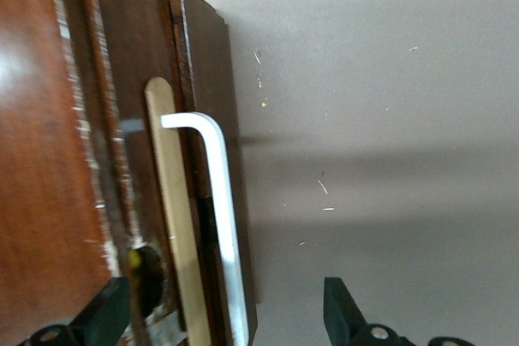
tool tip to the white handle at (199, 122) along axis: 0.02 meters
horizontal and vertical fingertip correction for the white handle at (199, 122): left 0.02 meters, up 0.08 meters
